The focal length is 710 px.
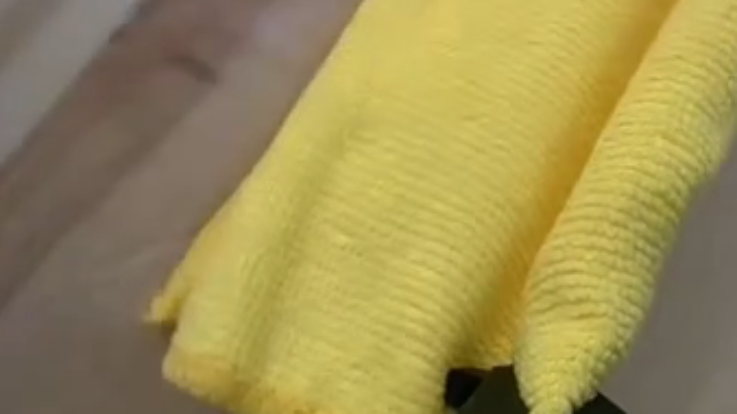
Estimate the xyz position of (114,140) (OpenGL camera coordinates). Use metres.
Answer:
(-0.038, 0.010, -0.116)

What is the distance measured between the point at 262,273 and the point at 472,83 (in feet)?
0.156

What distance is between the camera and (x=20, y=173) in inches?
4.35

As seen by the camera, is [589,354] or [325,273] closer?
[589,354]

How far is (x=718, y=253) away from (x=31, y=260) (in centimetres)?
15.4

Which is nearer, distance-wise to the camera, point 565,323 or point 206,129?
point 565,323

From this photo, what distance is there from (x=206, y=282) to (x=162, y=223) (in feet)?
0.043

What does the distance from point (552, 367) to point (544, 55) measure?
0.059 m

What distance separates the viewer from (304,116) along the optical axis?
123 mm

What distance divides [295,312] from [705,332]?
0.116m

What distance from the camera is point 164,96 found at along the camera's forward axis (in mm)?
119

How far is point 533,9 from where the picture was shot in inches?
5.04

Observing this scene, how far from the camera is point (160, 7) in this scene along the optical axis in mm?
119

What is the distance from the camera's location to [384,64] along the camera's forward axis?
0.127 meters

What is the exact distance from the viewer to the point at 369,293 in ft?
0.369

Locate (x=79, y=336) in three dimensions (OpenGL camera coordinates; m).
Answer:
(-0.043, -0.020, -0.113)

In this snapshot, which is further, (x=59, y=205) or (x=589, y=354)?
(x=59, y=205)

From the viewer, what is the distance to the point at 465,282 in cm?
11.2

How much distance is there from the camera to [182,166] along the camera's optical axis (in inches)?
4.71

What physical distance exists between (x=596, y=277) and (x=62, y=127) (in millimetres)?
81

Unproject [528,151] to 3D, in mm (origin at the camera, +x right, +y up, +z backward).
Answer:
(27, 9, -118)
